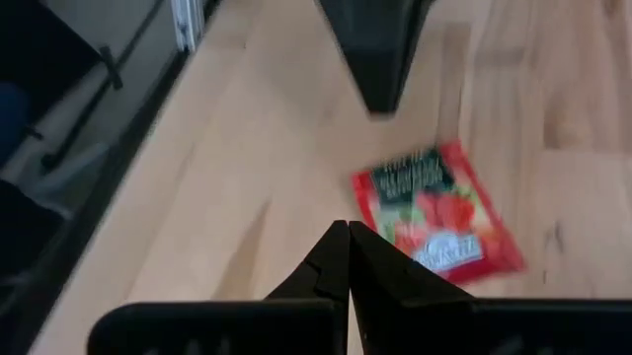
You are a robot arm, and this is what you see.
Measure the straight-line distance from the surface at x=13, y=312 to the surface at x=379, y=218. (Unit: centimeters) Tell me briefly. roughly 24.3 centimeters
how far away is the surface at x=13, y=312 from the camera in this shot
(Unit: centimeters) Tell me briefly. Approximately 20.7 centimeters.
For this image, is the surface at x=366, y=213 less than 10 centimeters away from the camera? Return a boolean. False
distance from camera to the surface at x=129, y=257 in centimeters? Tell me briefly. Maybe 20.9 centimeters.
